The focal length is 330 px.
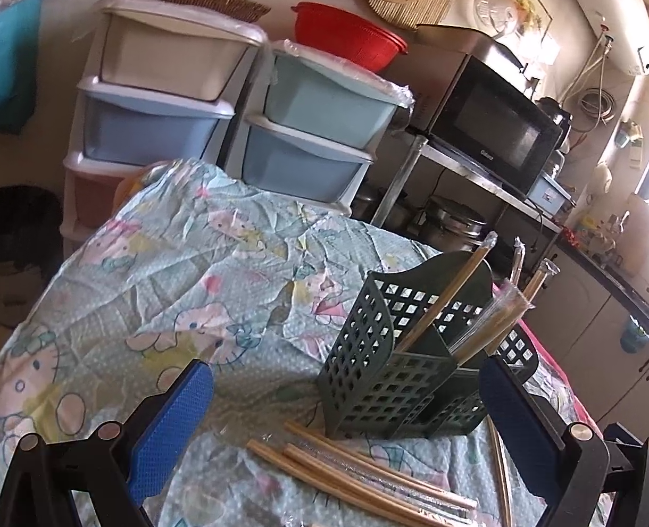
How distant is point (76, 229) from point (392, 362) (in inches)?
28.04

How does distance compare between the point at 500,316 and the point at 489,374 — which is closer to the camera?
the point at 489,374

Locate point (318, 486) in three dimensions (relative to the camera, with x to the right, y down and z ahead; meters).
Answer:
(-0.006, 0.159, 0.196)

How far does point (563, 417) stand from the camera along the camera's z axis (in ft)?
1.22

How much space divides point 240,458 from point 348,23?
74.6cm

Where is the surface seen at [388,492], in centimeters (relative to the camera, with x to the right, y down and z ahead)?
(4.7, 17.7, 20.6)

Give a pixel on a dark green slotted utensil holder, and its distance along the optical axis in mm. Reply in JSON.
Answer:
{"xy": [394, 361], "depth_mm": 206}

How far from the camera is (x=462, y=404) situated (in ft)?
0.85

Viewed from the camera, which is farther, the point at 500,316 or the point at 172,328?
the point at 172,328

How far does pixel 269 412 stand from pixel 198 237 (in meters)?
0.25

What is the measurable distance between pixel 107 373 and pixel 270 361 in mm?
143

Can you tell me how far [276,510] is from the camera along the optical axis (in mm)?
170

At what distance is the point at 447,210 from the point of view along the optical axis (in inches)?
41.21

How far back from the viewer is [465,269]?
0.25 metres

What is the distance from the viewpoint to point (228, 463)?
0.19m

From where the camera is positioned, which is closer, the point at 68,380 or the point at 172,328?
the point at 68,380

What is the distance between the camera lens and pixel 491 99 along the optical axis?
707 millimetres

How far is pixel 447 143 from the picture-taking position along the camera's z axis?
76.8 cm

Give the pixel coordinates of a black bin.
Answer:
[11, 239]

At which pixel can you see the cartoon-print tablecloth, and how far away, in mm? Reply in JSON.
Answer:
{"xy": [127, 308], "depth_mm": 259}
